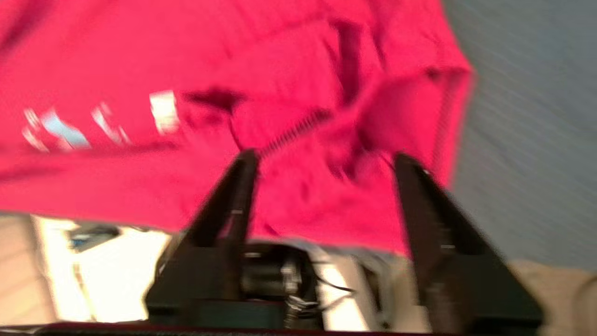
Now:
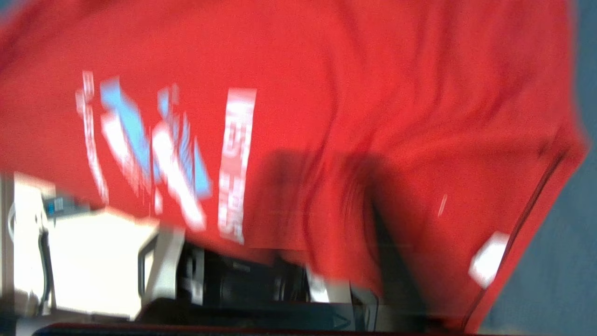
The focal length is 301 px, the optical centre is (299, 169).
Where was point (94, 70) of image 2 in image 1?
[32, 106]
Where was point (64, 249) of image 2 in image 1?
[97, 278]
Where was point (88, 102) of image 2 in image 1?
[37, 138]
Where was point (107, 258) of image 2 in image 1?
[137, 279]
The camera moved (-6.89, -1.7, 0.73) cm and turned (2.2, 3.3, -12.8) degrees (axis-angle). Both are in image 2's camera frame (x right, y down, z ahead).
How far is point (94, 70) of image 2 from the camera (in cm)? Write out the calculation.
Same point in image 1: (32, 106)
Lens distortion: small
Without the rotation = (32, 106) rotated by (-2.2, -3.3, 12.8) degrees = (23, 53)
Shift in x = 23 - 94 = -71 px
Pixels from centre = 23 - 299 = -276 px
Depth = (focal length × move right - pixels from centre × move ahead) / shift = (301 × (-6.89) - (-276) × 0.73) / (-71) = (-2073.89 - (-201.48)) / (-71) = -1872.41 / (-71) = 26.4 cm
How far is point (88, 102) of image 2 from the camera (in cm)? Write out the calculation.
Same point in image 1: (37, 138)
Lens distortion: small
Without the rotation = (37, 138) rotated by (-2.2, -3.3, 12.8) degrees = (20, 86)
Shift in x = 20 - 88 = -68 px
Pixels from centre = 20 - 299 = -279 px
Depth = (focal length × move right - pixels from centre × move ahead) / shift = (301 × (-6.89) - (-279) × 0.73) / (-68) = (-2073.89 - (-203.67)) / (-68) = -1870.22 / (-68) = 27.5 cm
